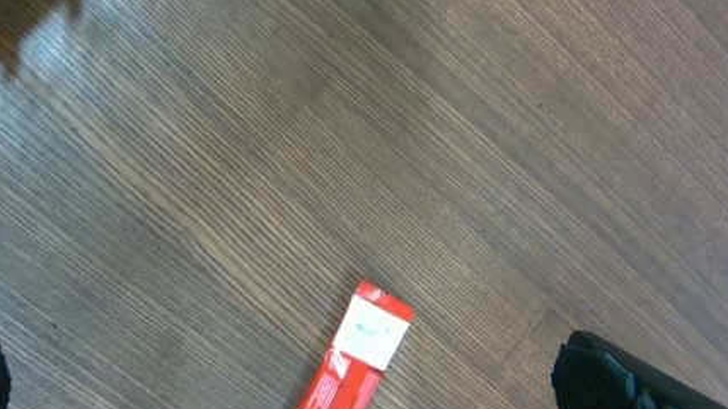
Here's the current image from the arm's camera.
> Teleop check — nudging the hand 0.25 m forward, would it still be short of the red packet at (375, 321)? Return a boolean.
false
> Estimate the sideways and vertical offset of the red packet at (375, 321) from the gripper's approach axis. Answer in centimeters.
Move 4.4 cm to the right and 10.6 cm down.
